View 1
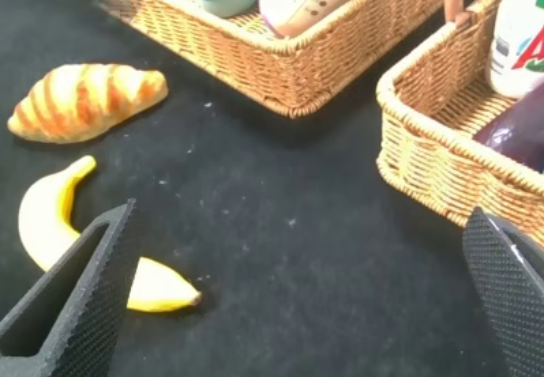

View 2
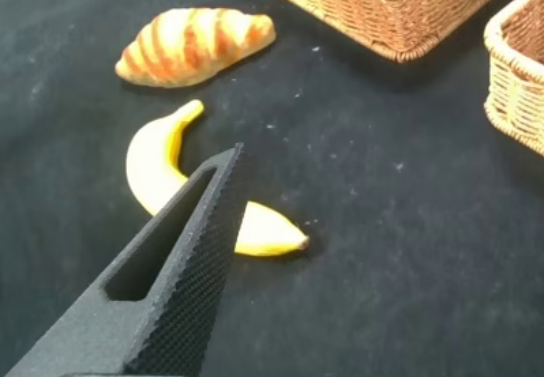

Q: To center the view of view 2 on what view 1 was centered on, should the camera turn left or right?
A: Right
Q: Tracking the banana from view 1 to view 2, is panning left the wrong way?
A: Yes
